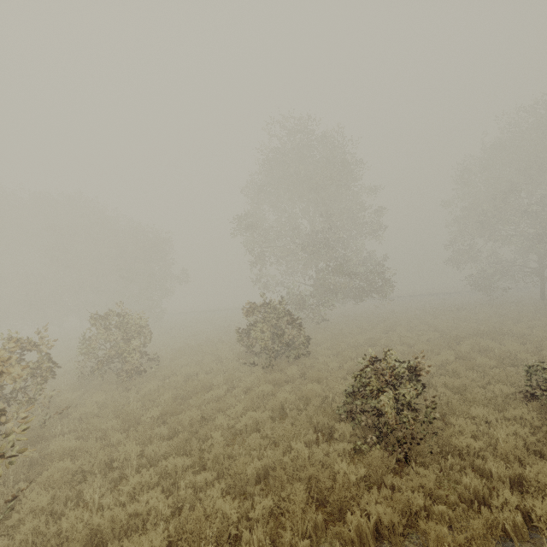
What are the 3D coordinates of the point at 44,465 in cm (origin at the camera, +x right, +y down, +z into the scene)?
(-537, 451, 642)

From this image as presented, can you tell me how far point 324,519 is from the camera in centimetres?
475

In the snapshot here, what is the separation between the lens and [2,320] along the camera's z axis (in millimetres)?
29312

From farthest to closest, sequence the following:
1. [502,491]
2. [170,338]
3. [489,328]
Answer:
[170,338] → [489,328] → [502,491]

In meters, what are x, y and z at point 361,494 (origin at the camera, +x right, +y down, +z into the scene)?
(1.48, 3.69, 4.57)

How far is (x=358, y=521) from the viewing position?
418 cm

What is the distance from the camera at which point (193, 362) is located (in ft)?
48.2

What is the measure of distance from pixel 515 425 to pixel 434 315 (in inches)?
796

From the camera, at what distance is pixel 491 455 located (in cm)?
585

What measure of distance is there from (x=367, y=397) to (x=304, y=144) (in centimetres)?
2040

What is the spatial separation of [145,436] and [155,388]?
351 centimetres

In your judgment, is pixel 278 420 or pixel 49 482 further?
pixel 278 420

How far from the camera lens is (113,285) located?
1271 inches

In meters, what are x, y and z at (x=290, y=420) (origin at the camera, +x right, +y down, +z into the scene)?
(0.49, 4.27, 7.96)

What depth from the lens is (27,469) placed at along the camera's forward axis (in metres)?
6.84

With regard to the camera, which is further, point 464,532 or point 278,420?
point 278,420

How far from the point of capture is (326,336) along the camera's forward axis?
18.3 meters

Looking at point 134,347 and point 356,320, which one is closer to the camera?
point 134,347

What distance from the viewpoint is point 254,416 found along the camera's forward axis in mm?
7691

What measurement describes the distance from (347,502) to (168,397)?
21.1 ft

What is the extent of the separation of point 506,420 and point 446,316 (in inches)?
748

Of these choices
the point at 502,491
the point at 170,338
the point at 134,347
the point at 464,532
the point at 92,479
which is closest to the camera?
the point at 464,532

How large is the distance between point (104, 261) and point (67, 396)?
1002 inches
